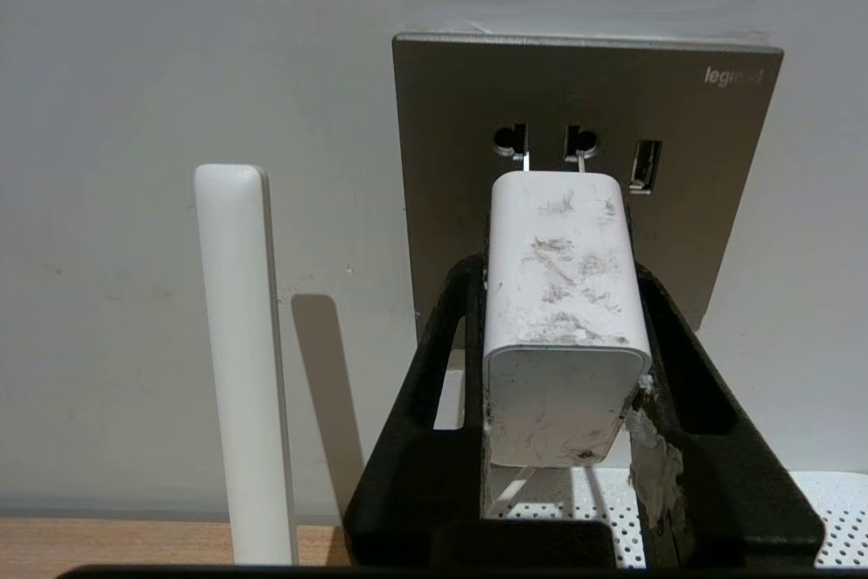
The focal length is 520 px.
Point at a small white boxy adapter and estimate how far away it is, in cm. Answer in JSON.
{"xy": [567, 351], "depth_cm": 9.1}
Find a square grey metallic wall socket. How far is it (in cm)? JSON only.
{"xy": [667, 97], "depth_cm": 11.7}
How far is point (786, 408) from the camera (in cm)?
18.3
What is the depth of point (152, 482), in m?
0.208
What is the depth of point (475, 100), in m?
0.117
